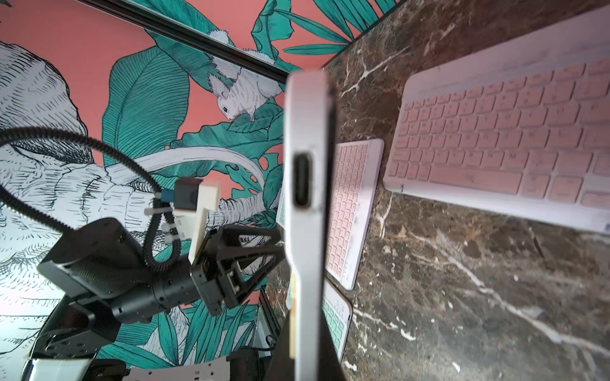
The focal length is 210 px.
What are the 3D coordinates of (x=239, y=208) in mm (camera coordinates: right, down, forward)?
(-220, 41, 748)

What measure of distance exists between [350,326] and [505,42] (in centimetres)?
39.9

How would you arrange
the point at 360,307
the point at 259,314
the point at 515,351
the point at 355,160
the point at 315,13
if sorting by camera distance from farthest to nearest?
the point at 259,314 > the point at 315,13 > the point at 355,160 > the point at 360,307 > the point at 515,351

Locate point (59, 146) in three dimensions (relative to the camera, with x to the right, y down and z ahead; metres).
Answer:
(-0.620, -0.117, 0.545)

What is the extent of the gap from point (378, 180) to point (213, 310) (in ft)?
0.95

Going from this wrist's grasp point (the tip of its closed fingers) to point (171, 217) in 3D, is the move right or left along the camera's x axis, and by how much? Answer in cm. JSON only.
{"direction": "left", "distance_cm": 15.0}

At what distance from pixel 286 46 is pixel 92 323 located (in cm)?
65.9

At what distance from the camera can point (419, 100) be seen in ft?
0.95

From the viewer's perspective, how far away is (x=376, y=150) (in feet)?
1.17

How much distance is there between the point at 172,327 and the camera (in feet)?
2.34

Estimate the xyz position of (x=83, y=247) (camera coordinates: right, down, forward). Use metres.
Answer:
(-0.208, 0.046, 0.203)

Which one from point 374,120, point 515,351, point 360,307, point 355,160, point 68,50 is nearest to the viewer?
point 515,351

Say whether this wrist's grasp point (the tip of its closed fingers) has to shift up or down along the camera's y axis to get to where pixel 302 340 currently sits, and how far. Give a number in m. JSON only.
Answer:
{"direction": "up", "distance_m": 0.016}

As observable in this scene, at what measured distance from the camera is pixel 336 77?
0.52 m

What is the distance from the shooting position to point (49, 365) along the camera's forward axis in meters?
0.22

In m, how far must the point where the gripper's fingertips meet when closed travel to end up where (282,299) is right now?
0.58

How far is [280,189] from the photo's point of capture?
0.80 m

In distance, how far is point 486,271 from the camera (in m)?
0.20

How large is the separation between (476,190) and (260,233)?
0.26 meters

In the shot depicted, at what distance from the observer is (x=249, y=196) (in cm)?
75.8

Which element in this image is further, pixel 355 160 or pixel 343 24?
pixel 343 24

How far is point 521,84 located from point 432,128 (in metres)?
0.08

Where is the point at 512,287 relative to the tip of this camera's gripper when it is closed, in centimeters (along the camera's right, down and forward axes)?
(18.4, 2.4, 9.2)

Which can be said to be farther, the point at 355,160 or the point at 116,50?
the point at 116,50

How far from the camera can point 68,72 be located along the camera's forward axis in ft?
1.77

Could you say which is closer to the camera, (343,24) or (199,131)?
(343,24)

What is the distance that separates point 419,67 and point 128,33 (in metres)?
0.74
